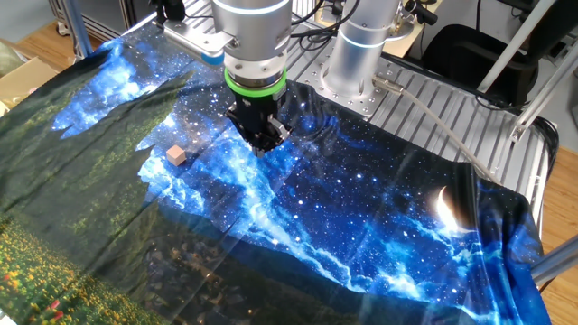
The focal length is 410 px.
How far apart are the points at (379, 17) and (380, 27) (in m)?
0.029
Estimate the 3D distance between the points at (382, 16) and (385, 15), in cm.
0.7
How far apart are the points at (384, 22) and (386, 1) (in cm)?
5.5
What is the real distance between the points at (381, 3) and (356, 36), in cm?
10.3
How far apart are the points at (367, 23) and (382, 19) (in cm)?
3.6
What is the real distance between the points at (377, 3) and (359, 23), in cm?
6.4
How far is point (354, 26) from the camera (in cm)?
98.8
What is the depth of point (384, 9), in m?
0.938
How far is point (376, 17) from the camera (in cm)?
95.3
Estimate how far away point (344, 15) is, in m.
1.011
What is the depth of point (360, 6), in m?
0.947
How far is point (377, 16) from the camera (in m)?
0.951
